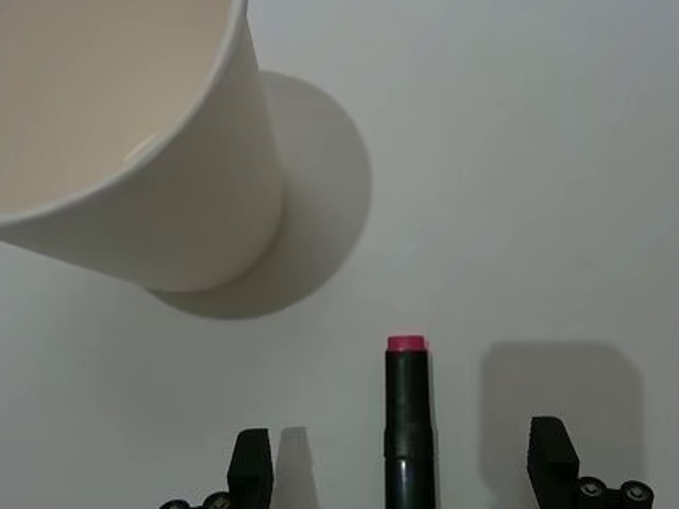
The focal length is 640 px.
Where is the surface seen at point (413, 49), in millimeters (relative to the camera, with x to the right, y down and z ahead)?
(29, -79, 242)

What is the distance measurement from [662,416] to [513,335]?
0.055 meters

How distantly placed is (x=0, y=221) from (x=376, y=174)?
14.1cm

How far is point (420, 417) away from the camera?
19.4cm

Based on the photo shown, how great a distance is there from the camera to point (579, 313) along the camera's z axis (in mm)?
212

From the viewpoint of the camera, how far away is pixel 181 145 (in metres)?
0.117

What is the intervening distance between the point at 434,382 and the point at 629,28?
155mm

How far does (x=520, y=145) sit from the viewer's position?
22.9cm

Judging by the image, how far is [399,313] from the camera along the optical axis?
0.710 ft

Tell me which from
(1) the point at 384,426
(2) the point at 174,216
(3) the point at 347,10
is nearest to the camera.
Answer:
(2) the point at 174,216

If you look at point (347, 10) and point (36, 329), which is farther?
point (347, 10)

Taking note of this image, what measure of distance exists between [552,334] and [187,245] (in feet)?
0.406

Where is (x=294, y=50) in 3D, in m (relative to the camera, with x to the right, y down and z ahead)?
(-0.017, -0.079, 0.247)

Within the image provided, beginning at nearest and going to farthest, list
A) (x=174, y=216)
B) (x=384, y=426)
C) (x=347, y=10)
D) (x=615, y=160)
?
1. (x=174, y=216)
2. (x=384, y=426)
3. (x=615, y=160)
4. (x=347, y=10)

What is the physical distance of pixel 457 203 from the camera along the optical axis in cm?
22.5

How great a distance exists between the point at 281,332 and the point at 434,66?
0.377 feet

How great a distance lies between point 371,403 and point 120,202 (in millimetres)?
120

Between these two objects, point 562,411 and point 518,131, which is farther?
point 518,131

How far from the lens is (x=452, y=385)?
20.9 cm

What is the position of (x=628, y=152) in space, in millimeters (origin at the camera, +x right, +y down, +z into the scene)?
(106, -37, 225)

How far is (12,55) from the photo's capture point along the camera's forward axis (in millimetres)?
171

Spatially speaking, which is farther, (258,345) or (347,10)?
(347,10)

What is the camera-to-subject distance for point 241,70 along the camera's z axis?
0.128 m
